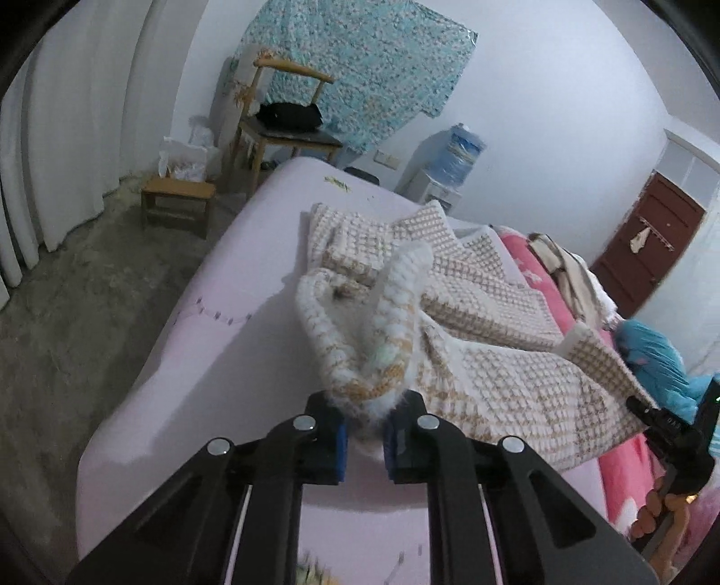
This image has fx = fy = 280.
farther from viewpoint point [539, 481] vs point [528, 101]: point [528, 101]
point-to-point distance point [539, 481]–point [389, 139] (feet): 6.2
point [389, 139] depth from viewpoint (feet): 5.1
